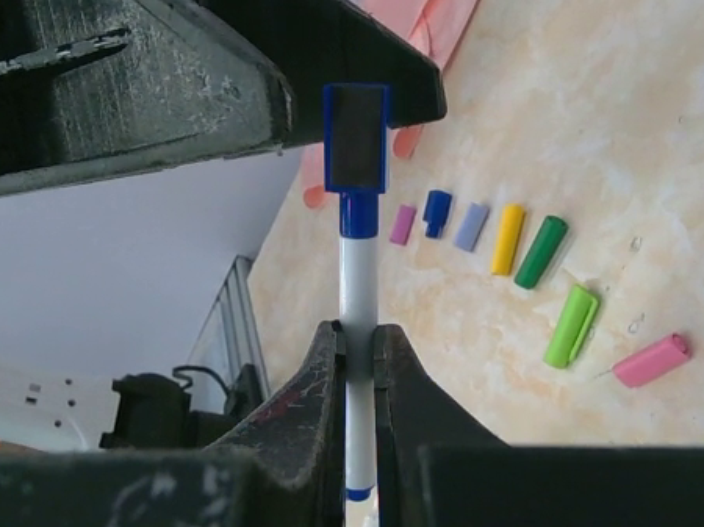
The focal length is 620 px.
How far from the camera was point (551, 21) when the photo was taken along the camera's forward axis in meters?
0.383

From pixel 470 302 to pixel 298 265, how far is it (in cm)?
30.5

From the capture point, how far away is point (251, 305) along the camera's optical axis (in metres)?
0.755

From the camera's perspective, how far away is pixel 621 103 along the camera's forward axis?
31.2 cm

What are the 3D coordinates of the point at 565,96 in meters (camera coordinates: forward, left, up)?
(0.352, -0.126, 0.099)

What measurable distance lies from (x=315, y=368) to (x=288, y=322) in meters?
0.528

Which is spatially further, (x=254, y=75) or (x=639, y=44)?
(x=639, y=44)

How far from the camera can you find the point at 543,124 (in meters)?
0.363

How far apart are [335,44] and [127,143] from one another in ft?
0.190

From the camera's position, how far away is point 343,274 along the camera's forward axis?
0.138m

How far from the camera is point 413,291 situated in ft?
1.448

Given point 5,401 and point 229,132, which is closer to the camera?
point 229,132

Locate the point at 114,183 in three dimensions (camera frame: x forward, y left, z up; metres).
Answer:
(0.761, 0.289, 0.098)

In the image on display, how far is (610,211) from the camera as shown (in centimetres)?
30.0

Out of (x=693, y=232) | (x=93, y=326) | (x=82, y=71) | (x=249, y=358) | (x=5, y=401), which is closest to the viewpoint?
(x=82, y=71)

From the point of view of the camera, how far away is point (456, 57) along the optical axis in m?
0.479

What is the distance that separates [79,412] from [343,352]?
18.10 inches

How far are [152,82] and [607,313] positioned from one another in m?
0.243

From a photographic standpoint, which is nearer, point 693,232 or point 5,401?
point 693,232

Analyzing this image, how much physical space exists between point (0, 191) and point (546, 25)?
35.3 cm

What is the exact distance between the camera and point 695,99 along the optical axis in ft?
0.893

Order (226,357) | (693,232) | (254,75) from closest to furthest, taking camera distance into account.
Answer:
(254,75) → (693,232) → (226,357)

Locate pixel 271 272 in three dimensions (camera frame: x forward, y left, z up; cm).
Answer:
(72.3, 9.3, -1.1)
